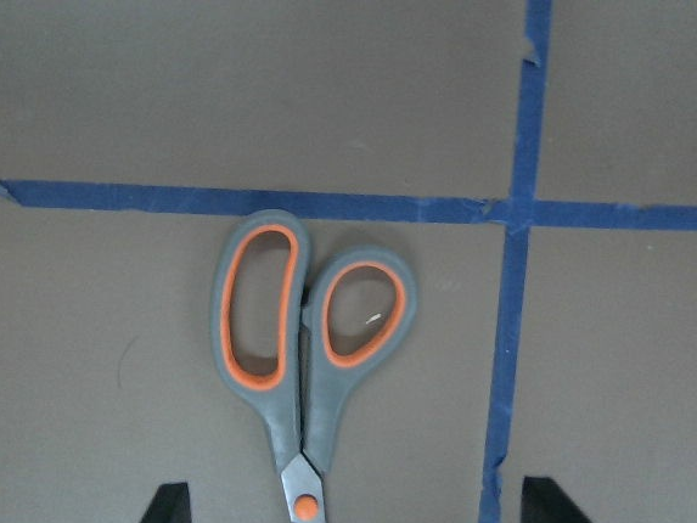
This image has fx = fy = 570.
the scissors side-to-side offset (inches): left: 0.6
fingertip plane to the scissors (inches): 2.7
